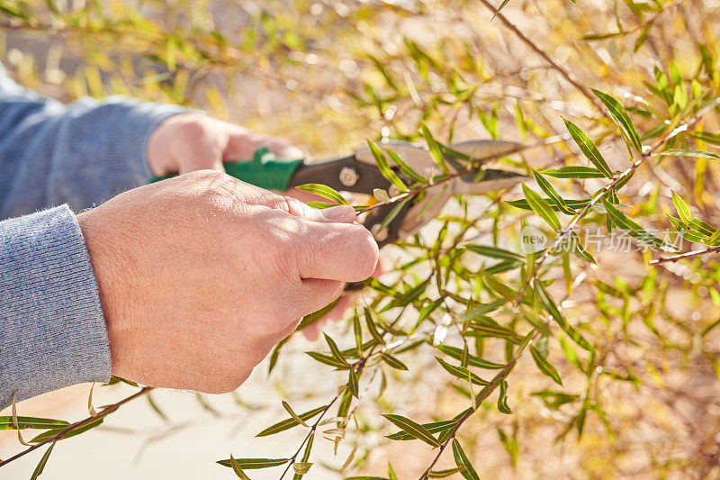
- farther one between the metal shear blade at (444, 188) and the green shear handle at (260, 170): the green shear handle
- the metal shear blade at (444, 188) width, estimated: 1 inch
